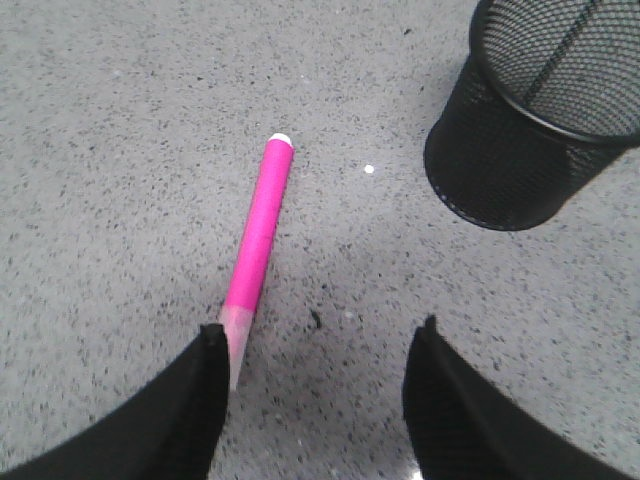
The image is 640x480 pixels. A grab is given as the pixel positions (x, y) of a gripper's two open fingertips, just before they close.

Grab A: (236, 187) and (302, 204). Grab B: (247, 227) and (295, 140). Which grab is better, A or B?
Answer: A

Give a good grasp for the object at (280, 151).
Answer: [[224, 228], [296, 243]]

